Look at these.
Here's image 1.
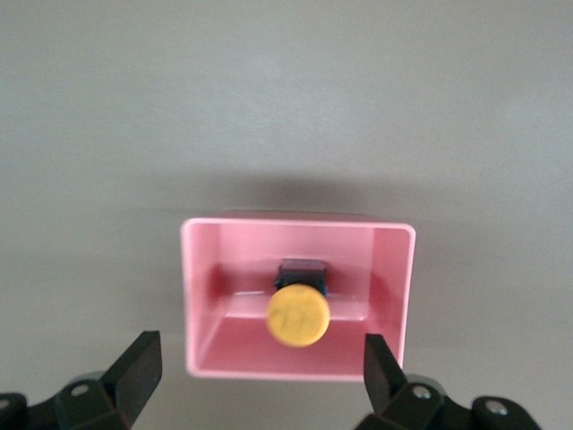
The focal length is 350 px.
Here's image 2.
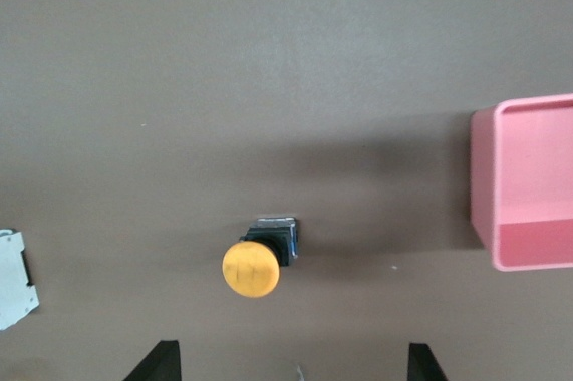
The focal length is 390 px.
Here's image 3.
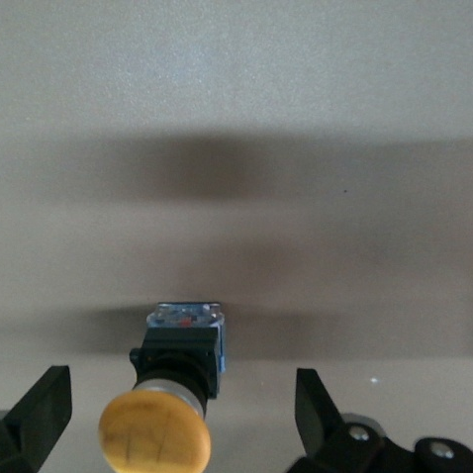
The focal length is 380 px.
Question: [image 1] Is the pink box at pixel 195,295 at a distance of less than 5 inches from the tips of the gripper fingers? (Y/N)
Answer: Y

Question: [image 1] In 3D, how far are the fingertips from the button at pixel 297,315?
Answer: Distance is 2.0 inches.

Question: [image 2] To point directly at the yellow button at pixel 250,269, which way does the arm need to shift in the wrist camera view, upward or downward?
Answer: Needs to go up.

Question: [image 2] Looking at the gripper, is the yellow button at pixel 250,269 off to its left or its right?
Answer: Easy: left.

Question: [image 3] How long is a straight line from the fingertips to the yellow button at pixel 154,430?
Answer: approx 1.7 inches

